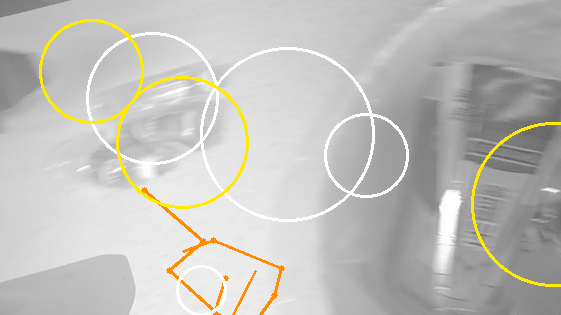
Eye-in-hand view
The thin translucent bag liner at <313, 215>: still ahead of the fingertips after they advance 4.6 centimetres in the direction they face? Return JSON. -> {"answer": true}
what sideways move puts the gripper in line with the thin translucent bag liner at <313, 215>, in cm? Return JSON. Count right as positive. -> {"right_cm": -0.2}
